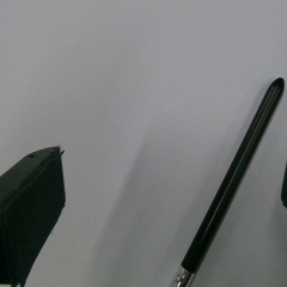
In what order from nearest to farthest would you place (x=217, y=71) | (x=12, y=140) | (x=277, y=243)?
1. (x=277, y=243)
2. (x=217, y=71)
3. (x=12, y=140)

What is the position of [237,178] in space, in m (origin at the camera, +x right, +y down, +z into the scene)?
(0.045, 0.017, 0.125)

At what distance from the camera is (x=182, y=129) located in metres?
0.140

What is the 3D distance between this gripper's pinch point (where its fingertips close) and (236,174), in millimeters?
37

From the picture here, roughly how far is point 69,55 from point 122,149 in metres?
0.076

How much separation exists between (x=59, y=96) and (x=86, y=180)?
0.192 feet

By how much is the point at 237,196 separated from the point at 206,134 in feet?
0.114

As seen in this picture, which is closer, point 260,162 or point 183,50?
point 260,162

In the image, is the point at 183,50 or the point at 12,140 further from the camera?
the point at 12,140

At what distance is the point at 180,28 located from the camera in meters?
0.153

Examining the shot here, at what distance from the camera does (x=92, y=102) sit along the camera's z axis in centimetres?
15.9

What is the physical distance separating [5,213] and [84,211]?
3.44 inches

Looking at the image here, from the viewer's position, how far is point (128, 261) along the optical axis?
0.134 meters

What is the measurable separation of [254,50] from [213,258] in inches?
4.28

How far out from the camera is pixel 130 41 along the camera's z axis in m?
0.161

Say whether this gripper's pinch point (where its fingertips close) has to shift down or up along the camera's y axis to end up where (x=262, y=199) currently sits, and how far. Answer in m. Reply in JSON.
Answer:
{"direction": "down", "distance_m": 0.019}

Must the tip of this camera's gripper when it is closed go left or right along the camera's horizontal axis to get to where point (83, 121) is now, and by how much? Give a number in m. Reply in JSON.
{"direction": "left", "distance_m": 0.047}

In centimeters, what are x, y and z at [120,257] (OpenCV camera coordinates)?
(-1.2, 6.0, 13.5)

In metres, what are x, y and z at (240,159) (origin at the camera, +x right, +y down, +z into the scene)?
(0.047, 0.008, 0.126)

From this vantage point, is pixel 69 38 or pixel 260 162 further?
pixel 69 38

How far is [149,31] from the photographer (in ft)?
0.520

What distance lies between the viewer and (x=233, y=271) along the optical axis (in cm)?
11.9

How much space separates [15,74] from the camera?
0.596 feet

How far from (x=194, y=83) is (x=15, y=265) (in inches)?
4.65

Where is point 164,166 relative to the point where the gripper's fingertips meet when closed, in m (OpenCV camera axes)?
(0.001, 0.005, 0.025)

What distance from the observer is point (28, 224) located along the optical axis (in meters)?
0.072

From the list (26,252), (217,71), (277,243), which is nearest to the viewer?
(26,252)
